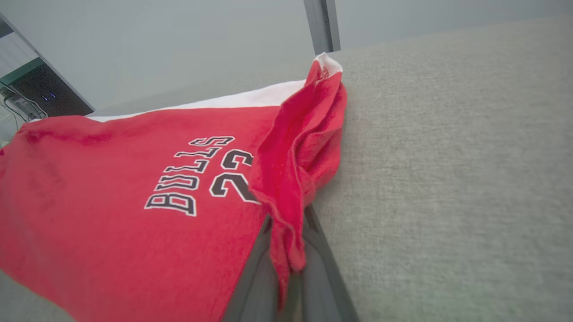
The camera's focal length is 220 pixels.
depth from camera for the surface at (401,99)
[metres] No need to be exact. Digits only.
0.14
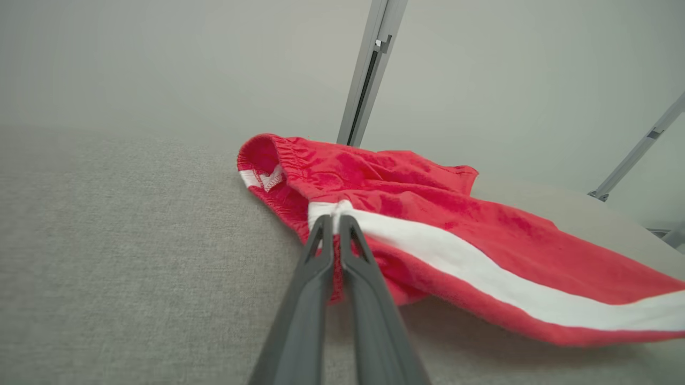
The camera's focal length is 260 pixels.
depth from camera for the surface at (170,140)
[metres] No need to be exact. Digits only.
0.30
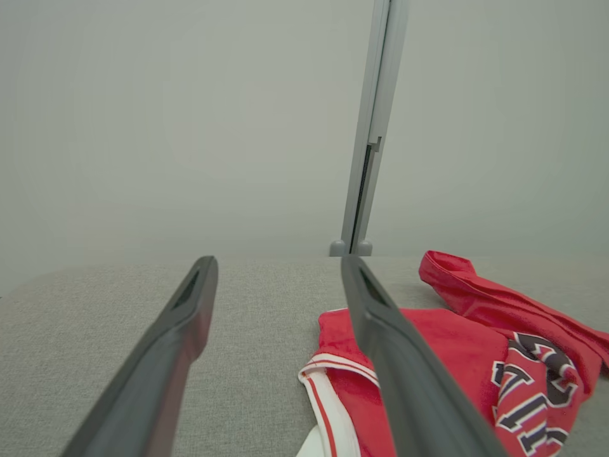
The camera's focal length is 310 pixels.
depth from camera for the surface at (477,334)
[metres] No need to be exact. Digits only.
0.28
